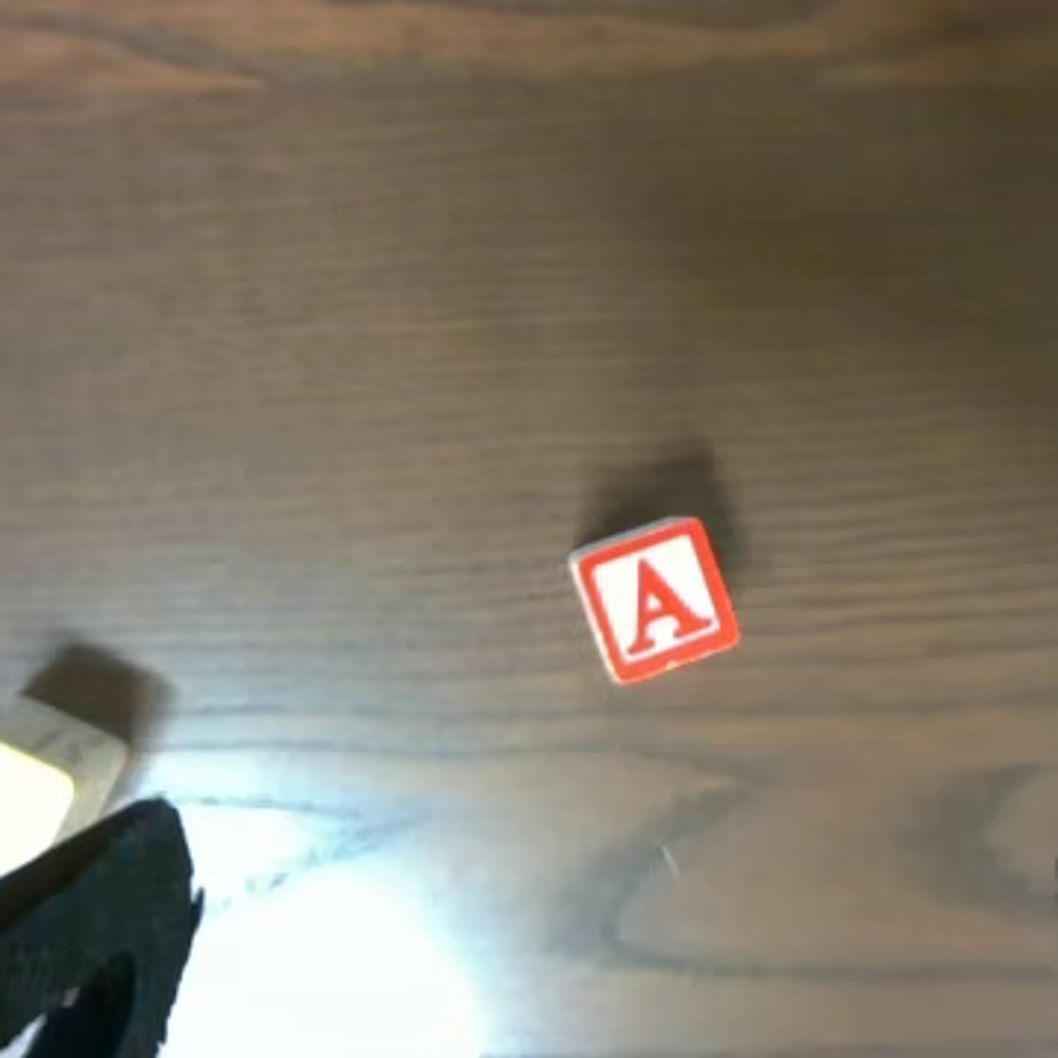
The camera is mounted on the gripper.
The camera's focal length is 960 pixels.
In camera coordinates, the block @ (650,583) has a depth of 21 cm.
The real width of the block @ (650,583) is roughly 3 cm.
